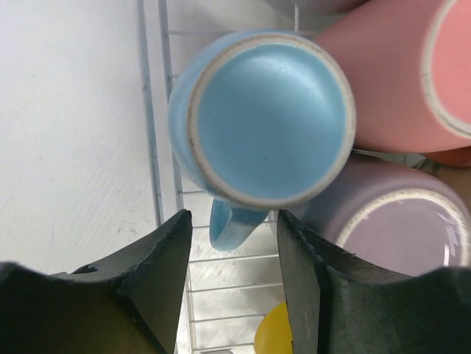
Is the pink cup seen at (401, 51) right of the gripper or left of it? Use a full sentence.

With respect to the fingers, the pink cup seen at (401, 51) is located on the right.

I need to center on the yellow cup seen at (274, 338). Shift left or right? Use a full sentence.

The side of the gripper that the yellow cup seen at (274, 338) is on is the right.

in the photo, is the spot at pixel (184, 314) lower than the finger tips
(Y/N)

Y.

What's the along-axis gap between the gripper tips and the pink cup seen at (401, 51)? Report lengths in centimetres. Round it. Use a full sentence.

In the gripper's forward direction, the gap from the tips to the pink cup seen at (401, 51) measures 2 centimetres.

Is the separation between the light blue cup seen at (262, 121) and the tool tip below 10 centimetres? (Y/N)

Y

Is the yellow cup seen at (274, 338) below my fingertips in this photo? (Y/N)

Y.

